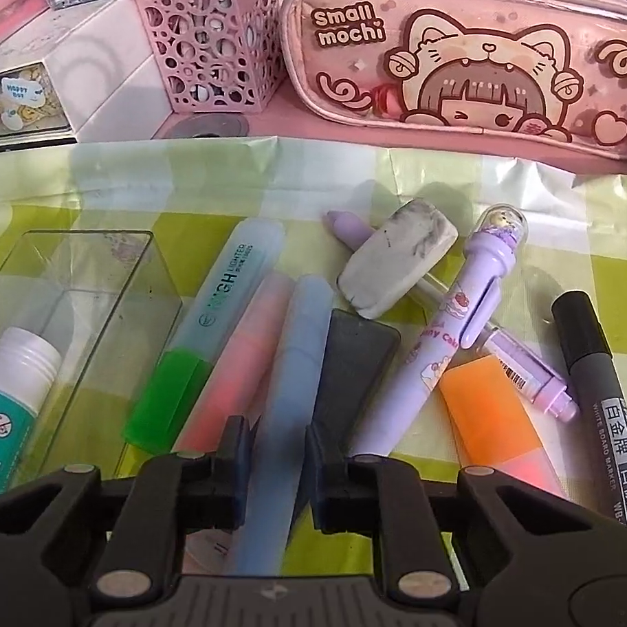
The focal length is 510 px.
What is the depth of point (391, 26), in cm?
21.9
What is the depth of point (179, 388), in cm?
18.4
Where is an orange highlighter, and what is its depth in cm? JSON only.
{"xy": [497, 414], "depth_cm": 15.4}
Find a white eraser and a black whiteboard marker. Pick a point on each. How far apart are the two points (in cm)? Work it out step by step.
White eraser: pixel (397, 256), depth ≈ 19.2 cm
Black whiteboard marker: pixel (607, 414), depth ≈ 14.2 cm
Difference across the image ≈ 8.4 cm
Depth difference = 19.2 − 14.2 = 5.0 cm
Straight-line distance = √(difference across the image² + depth difference²) = √(8.4² + 5.0²) = 9.8 cm
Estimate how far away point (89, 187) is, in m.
0.271
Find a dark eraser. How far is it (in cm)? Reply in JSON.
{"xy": [349, 366], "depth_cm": 18.8}
